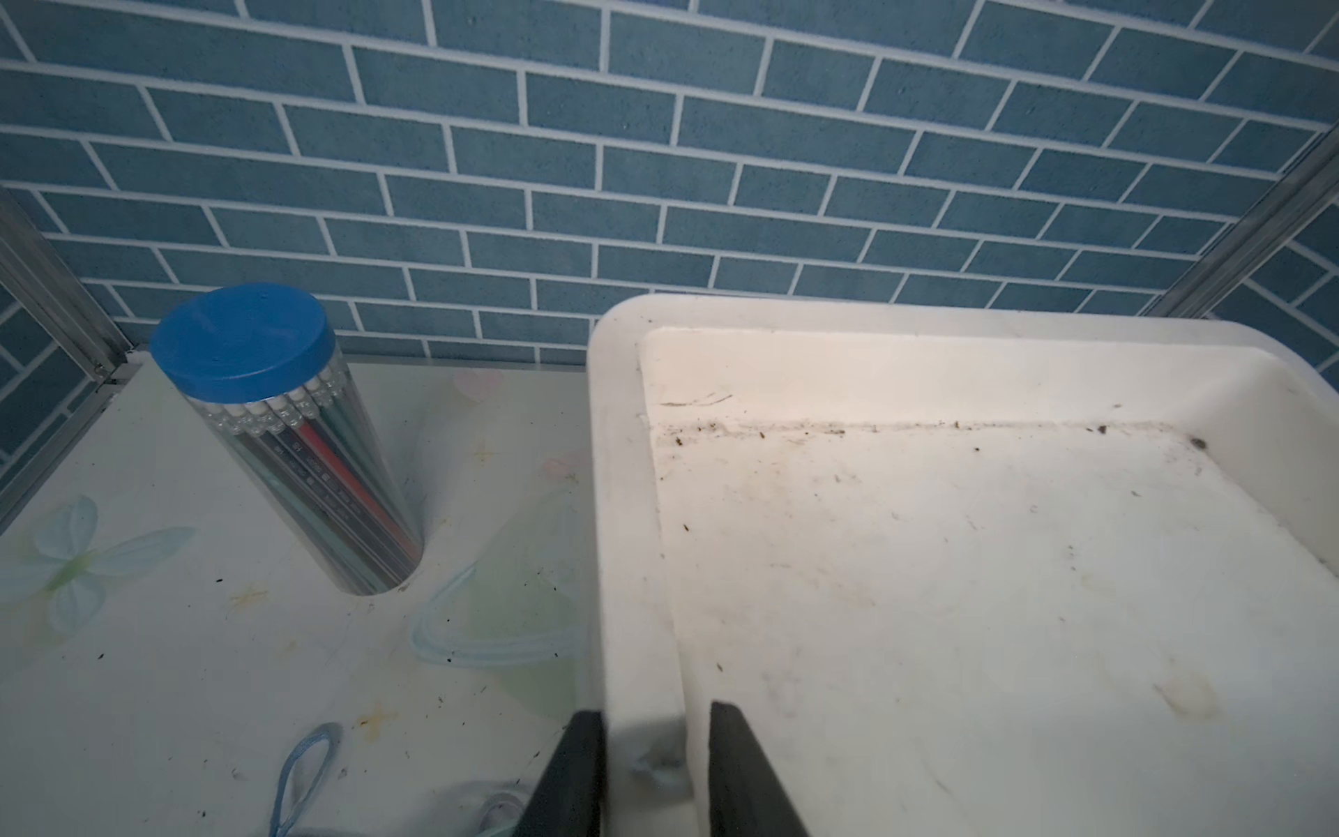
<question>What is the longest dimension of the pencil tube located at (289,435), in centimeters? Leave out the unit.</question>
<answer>20.4</answer>
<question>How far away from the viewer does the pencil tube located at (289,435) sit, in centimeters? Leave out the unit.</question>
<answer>23.3</answer>
